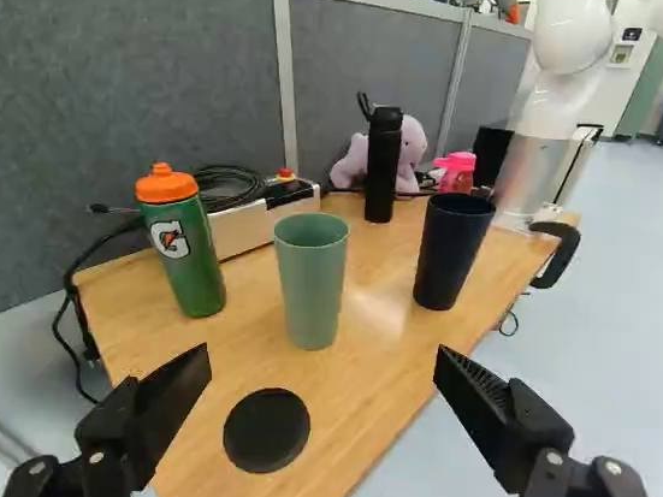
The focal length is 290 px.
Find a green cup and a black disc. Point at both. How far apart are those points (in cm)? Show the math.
Green cup: at (312, 279), depth ≈ 31.8 cm
Black disc: at (265, 431), depth ≈ 30.3 cm
Gap in the image plane ≈ 16.7 cm
Depth gap = 31.8 - 30.3 = 1.5 cm
Total distance = sqrt(gap in the image plane^2 + depth gap^2) = sqrt(16.7^2 + 1.5^2) = 16.8 cm
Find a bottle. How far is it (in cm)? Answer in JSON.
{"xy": [183, 256], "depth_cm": 37.6}
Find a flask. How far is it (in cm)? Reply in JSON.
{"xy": [383, 167], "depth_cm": 64.8}
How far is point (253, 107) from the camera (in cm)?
65.8
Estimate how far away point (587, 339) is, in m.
1.325
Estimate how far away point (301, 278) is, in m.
0.319
